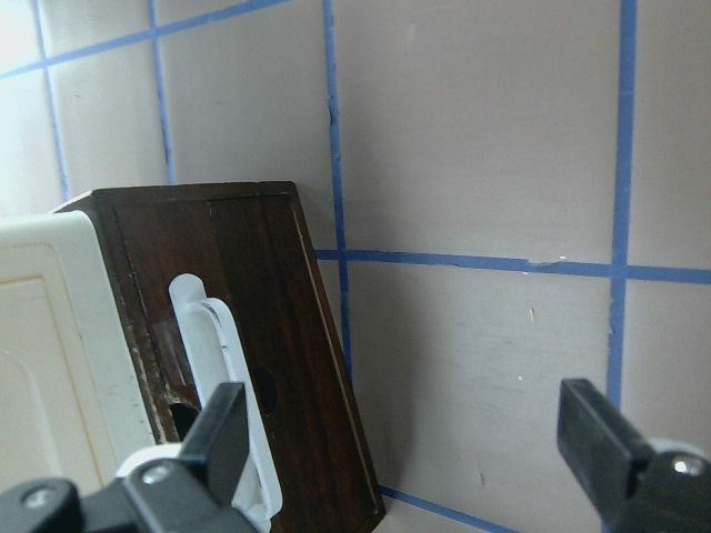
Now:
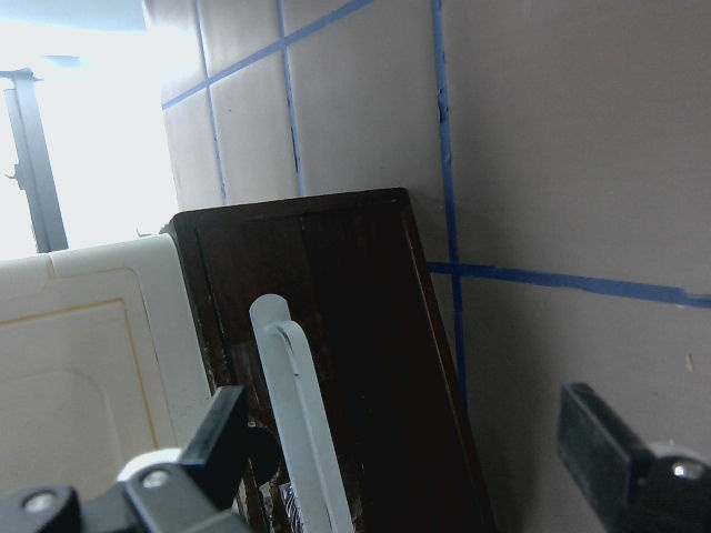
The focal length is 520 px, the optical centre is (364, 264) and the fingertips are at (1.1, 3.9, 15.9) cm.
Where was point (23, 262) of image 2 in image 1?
out of view
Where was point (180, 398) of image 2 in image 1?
[106, 377]
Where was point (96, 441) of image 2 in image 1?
[24, 423]
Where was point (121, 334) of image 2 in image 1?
[43, 312]
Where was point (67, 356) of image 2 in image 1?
out of view
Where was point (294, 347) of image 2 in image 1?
[222, 321]
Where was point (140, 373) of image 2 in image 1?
[65, 353]
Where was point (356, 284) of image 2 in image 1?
[258, 267]
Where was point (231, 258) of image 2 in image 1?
[149, 238]
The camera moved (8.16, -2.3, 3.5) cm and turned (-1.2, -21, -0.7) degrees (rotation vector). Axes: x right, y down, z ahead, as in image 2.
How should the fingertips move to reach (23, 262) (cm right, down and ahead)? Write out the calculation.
Same point in image 1: out of view, so can't triangulate
Estimated depth ≈ 29.7 cm
Right of the camera = (x − centre x) × depth / focal length = (23 − 364) × 29.7 / 520 = -19.5 cm
Down from the camera = (y − centre y) × depth / focal length = (262 − 264) × 29.7 / 520 = -0.1 cm
From the fingertips = (right, down, depth) − fingertips = (-19.5, -0.1, 29.7) − (1.1, 3.9, 15.9) = (-20.6, -4.0, 13.8) cm
Would closing now pinch that exact spot? no
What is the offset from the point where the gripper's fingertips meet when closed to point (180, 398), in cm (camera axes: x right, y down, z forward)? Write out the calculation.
Same point in image 1: (106, 377)
Lens distortion: small
Without the rotation = (106, 377) rotated by (1.2, 21, 0.7) degrees = (314, 353)
Disparity in x = 314 − 180 = 134 px
Pixels from centre = 314 − 364 = -50 px
Depth = (focal length × move right − pixels from centre × move ahead) / disparity = (520 × 8.16 − (-50) × 3.5) / 134 = (4243.2 − (-175)) / 134 = 4418.2 / 134 = 33.0 cm
Right of the camera = (x − centre x) × depth / focal length = (180 − 364) × 33.0 / 520 = -11.7 cm
Down from the camera = (y − centre y) × depth / focal length = (398 − 264) × 33.0 / 520 = 8.5 cm
From the fingertips = (right, down, depth) − fingertips = (-11.7, 8.5, 33.0) − (1.1, 3.9, 15.9) = (-12.8, 4.6, 17.1) cm
Would closing now pinch that exact spot? no
